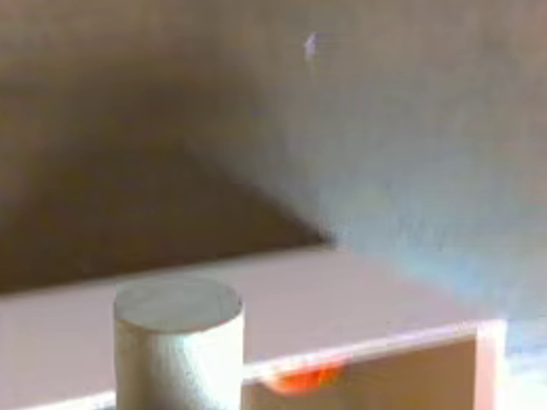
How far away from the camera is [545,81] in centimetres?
35.2

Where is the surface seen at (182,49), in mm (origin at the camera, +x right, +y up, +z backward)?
(-37, 62, -276)

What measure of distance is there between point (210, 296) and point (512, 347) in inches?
12.67

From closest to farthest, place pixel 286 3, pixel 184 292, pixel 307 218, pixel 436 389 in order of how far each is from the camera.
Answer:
pixel 184 292 < pixel 436 389 < pixel 286 3 < pixel 307 218

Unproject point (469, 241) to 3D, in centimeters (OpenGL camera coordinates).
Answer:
(9.5, -1.8, -35.1)

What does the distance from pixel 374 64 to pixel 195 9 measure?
8.5cm

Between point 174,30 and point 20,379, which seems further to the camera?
point 174,30

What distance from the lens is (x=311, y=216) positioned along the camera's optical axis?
0.31 meters

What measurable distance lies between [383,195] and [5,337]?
18.1cm

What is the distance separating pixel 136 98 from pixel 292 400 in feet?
0.52

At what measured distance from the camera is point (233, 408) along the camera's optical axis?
0.09 metres

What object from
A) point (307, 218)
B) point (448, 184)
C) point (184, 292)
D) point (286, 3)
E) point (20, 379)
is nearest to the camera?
point (184, 292)

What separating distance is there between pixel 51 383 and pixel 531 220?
0.27 m

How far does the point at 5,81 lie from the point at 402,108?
0.17m

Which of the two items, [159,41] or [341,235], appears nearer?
[159,41]

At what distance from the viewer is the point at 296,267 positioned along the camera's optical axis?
29.0cm

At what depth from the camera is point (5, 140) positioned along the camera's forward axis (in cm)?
25.3

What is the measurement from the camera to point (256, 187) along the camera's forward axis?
0.30 m

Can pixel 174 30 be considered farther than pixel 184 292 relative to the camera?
Yes

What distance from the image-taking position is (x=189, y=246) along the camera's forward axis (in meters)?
0.29

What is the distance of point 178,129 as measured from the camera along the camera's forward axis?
280 mm

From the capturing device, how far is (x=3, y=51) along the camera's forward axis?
0.25m

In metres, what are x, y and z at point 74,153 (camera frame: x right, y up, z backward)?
(-0.079, 0.020, -0.265)
